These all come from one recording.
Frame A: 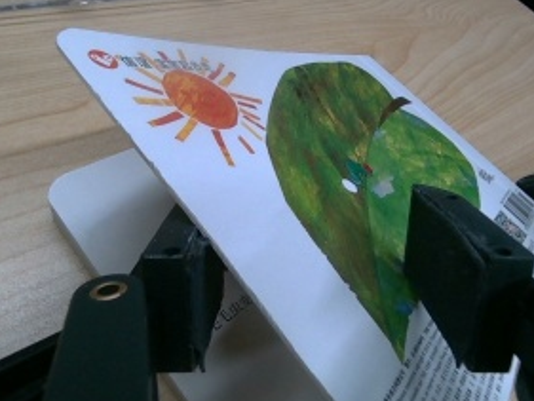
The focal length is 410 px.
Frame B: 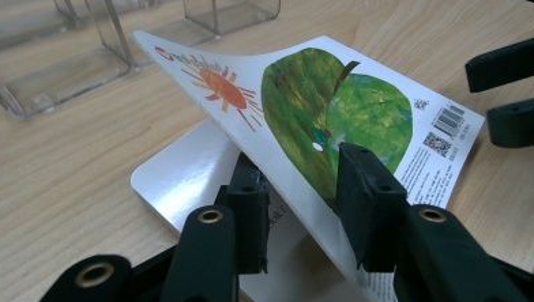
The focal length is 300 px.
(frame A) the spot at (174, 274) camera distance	7.1 centimeters.
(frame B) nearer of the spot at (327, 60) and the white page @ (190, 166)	The white page @ (190, 166).
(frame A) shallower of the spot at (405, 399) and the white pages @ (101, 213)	The spot at (405, 399).
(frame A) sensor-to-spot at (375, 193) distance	12.4 centimeters.
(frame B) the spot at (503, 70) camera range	19.0 centimeters.
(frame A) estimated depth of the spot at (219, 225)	8.0 centimeters.
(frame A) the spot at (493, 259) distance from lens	6.8 centimeters.
